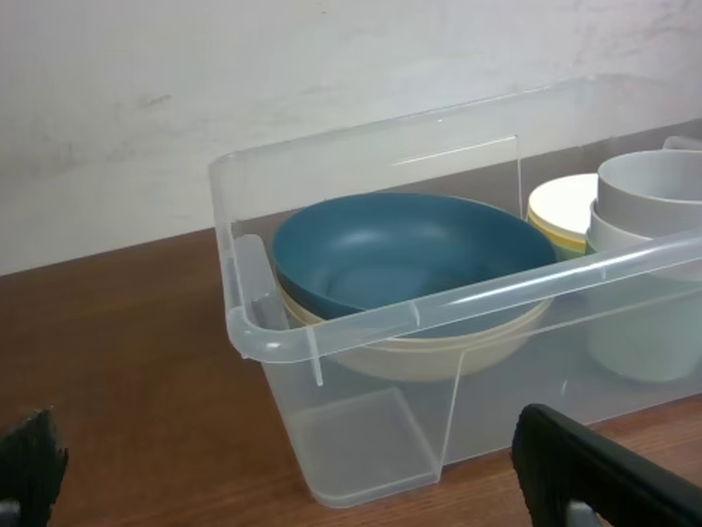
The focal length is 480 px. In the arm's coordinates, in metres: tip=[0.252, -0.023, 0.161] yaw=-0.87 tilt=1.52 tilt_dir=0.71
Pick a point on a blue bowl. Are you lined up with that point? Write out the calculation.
Blue bowl: pixel (373, 251)
Where the gripper would land if lowered straight down: below the image
Offset right in the image ≈ 0.051 m
Offset up in the image ≈ 0.312 m
Image right, in the arm's axes = (cos(yaw), sin(yaw)) = (cos(-0.87), sin(-0.87)) = (0.645, -0.764)
Image up, in the arm's axes = (-sin(yaw), cos(yaw)) = (0.764, 0.645)
Move = offset right × image right + offset up × image up = 0.051 × (0.645, -0.764) + 0.312 × (0.764, 0.645) = (0.271, 0.162) m
Goal = tip + move = (0.252, -0.023) + (0.271, 0.162) = (0.523, 0.139) m
Distance to move = √(0.271² + 0.162²) = 0.316 m
Lined up (within 0.02 m)? 0.316 ≥ 0.02, so no
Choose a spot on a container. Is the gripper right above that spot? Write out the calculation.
Container: pixel (380, 429)
Where the gripper would land if lowered straight down: below the image
Offset right in the image ≈ 0.026 m
Offset up in the image ≈ 0.099 m
Image right, in the arm's axes = (cos(yaw), sin(yaw)) = (cos(-0.87), sin(-0.87)) = (0.645, -0.764)
Image up, in the arm's axes = (-sin(yaw), cos(yaw)) = (0.764, 0.645)
Move = offset right × image right + offset up × image up = 0.026 × (0.645, -0.764) + 0.099 × (0.764, 0.645) = (0.092, 0.044) m
Goal = tip + move = (0.252, -0.023) + (0.092, 0.044) = (0.344, 0.021) m
Distance to move = √(0.092² + 0.044²) = 0.102 m
Lined up (within 0.02 m)? 0.102 ≥ 0.02, so no
